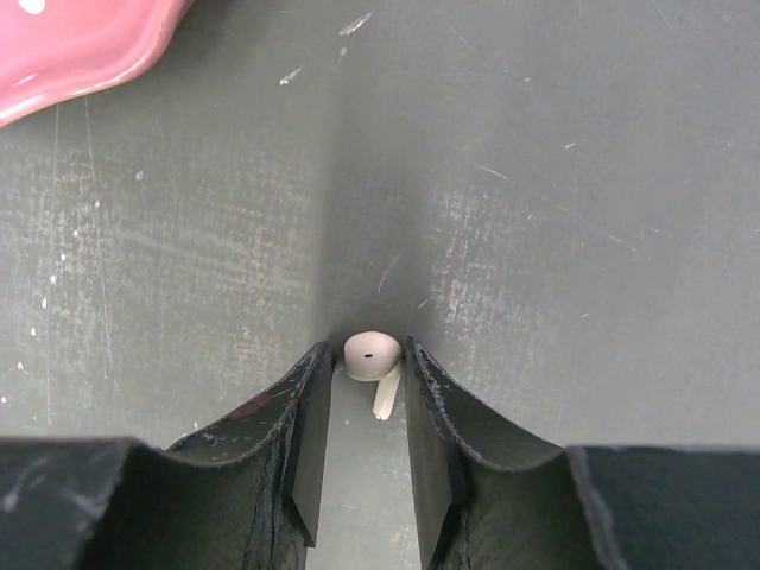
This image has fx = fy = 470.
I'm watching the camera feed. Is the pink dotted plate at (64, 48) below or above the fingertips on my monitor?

above

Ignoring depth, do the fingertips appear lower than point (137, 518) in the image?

no

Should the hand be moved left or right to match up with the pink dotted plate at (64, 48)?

left

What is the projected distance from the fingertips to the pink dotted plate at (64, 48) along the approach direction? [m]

0.042 m

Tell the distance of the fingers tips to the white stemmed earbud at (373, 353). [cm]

0.7 cm

